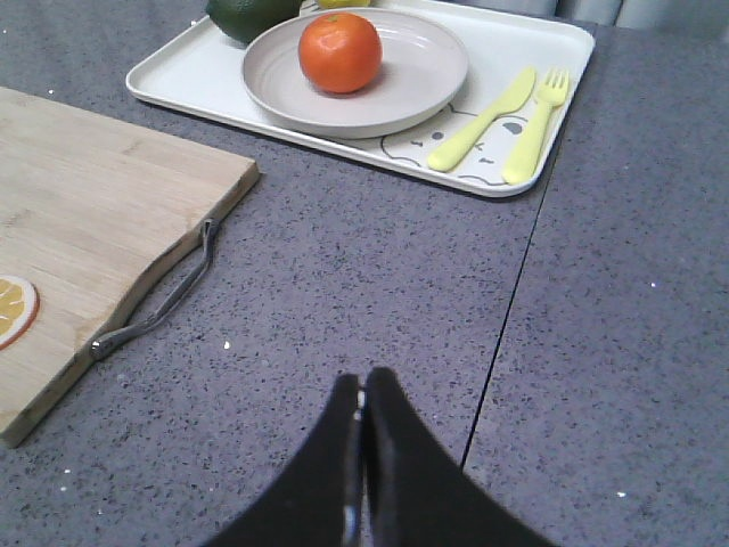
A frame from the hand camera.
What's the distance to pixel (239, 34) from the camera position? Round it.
55 cm.
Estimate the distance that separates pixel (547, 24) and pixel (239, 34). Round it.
30 cm.
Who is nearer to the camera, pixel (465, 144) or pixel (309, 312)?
Pixel (309, 312).
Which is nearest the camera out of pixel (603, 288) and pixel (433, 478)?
Pixel (433, 478).
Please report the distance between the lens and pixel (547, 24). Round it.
56 cm.
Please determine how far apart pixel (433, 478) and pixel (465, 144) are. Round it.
39 cm.
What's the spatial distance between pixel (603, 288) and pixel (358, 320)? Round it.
15 cm.
